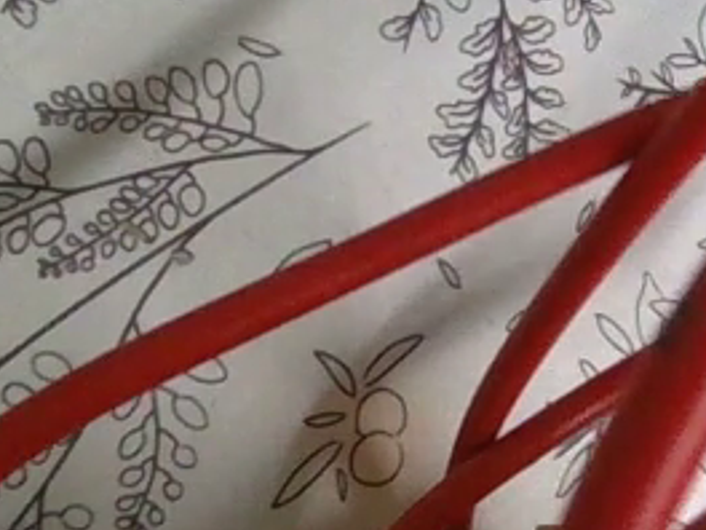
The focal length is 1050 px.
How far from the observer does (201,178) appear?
94 millimetres

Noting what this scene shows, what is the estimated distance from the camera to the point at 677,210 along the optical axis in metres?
0.110

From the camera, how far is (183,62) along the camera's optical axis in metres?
0.094

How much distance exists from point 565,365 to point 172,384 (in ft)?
0.125

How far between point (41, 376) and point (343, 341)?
25 mm

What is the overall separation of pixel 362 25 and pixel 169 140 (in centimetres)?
2.2

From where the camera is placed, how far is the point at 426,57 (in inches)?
4.01

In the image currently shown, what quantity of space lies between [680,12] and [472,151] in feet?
0.104

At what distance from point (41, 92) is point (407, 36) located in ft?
0.111

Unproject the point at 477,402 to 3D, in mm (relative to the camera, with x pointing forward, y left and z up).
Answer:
(98, -12, -13)

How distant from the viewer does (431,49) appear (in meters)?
0.102

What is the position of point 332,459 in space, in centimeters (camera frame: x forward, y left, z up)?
(9.5, 0.2, -1.7)

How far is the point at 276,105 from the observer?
9.6cm

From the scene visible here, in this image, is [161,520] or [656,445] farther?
[161,520]

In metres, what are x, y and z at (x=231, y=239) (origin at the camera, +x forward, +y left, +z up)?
(0.094, 0.010, 0.002)

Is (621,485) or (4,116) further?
(4,116)

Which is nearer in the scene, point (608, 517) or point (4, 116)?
point (608, 517)

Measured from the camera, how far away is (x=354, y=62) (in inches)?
3.91

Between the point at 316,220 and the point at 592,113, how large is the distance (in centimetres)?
3.3

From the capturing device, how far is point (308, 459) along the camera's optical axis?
0.094 m

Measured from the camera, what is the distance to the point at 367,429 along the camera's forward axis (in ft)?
0.316
